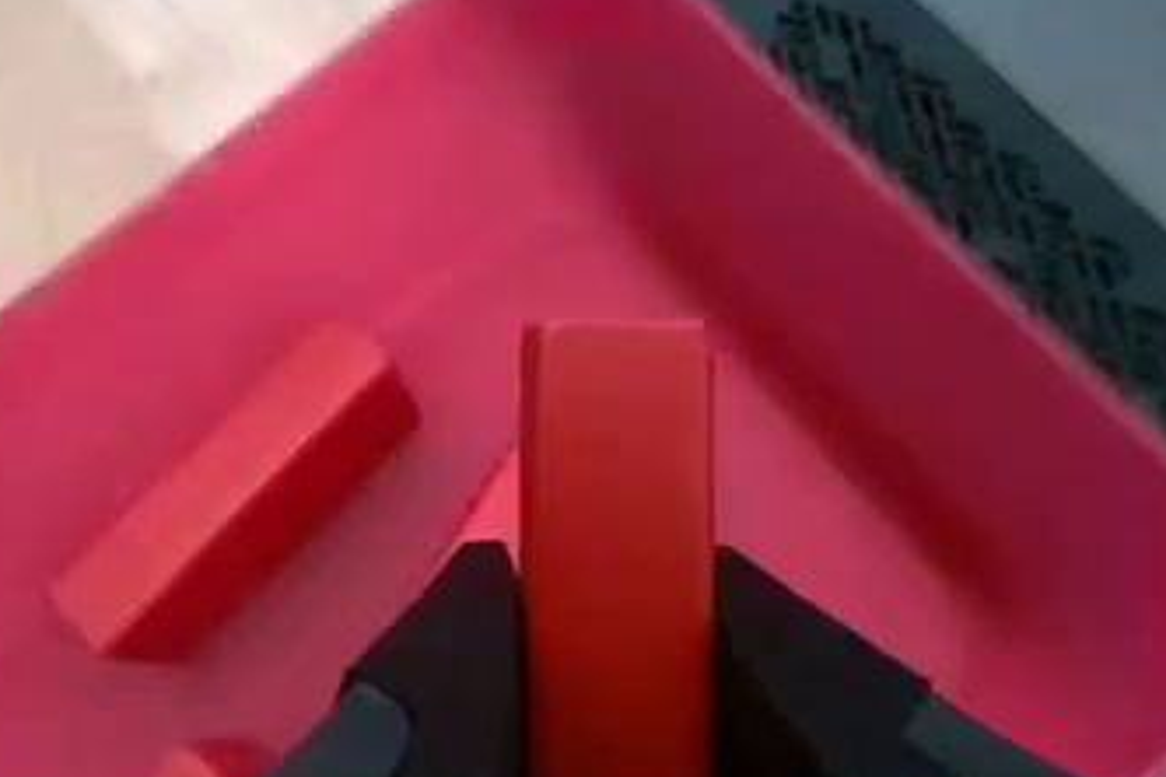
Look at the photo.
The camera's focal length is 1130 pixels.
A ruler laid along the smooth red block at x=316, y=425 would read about 5.8 cm.
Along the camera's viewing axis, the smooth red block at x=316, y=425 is 16.6 cm out.
